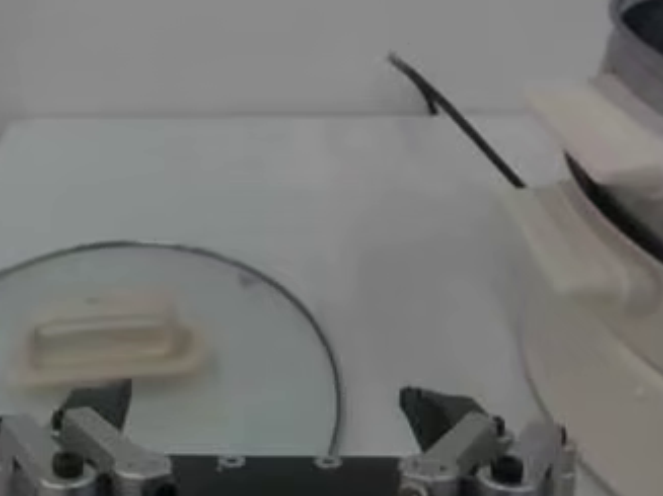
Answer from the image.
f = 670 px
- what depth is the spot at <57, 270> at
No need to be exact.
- About 18 inches.
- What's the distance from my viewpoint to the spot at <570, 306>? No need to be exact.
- About 15 inches.
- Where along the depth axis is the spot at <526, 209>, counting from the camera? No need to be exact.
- About 14 inches.
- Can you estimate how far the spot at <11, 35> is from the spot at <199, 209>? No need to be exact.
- About 10 inches.
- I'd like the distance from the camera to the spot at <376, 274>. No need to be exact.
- About 20 inches.
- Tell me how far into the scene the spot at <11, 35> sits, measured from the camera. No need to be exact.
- About 24 inches.
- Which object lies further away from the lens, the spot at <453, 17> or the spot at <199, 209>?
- The spot at <453, 17>.
